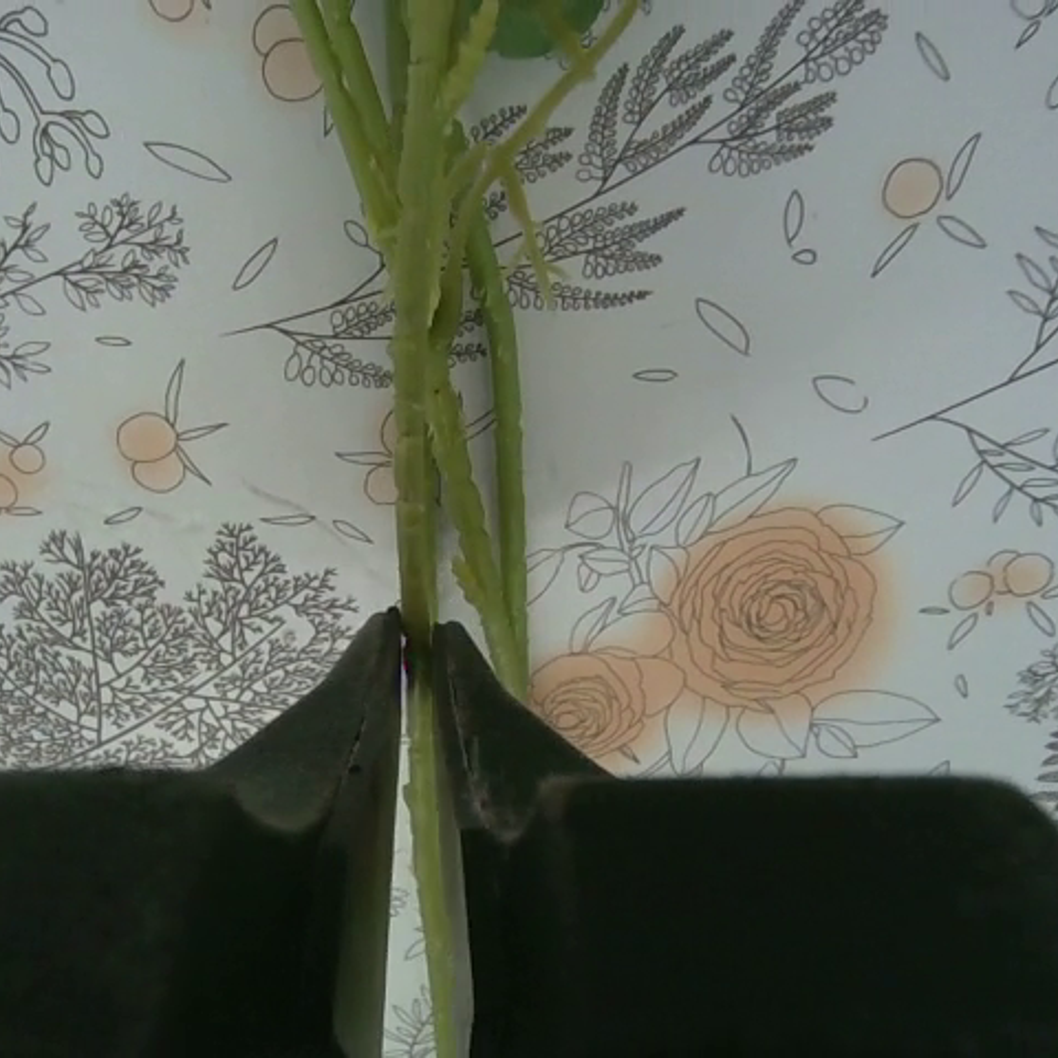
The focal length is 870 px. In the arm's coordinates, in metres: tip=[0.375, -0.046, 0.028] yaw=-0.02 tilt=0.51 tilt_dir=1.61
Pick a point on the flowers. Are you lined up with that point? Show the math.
Flowers: pixel (424, 419)
Where the gripper would land: (415, 636)
Gap right in the picture ≈ 0.001 m
Gap up in the picture ≈ 0.037 m
Picture right, in the arm's axes = (cos(yaw), sin(yaw)) = (cos(-0.02), sin(-0.02)) = (1.000, -0.020)
Picture up, in the arm's axes = (-sin(yaw), cos(yaw)) = (0.020, 1.000)
Move = gap right × picture right + gap up × picture up = 0.001 × (1.000, -0.020) + 0.037 × (0.020, 1.000) = (0.002, 0.037) m
New position = tip + move = (0.375, -0.046) + (0.002, 0.037) = (0.377, -0.009) m
Distance to move = √(0.002² + 0.037²) = 0.037 m
Lined up (within 0.02 m)? 0.037 ≥ 0.02, so no
